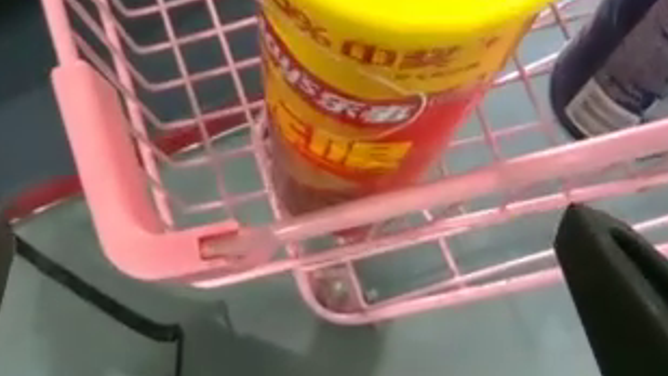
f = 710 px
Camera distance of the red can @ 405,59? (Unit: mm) 133 millimetres
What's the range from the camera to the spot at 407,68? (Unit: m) 0.136 metres
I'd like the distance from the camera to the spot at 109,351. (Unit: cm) 87.3 centimetres
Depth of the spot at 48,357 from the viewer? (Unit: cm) 88.2 centimetres
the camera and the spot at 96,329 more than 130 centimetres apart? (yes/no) No
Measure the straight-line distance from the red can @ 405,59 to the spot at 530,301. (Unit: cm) 74.8 centimetres
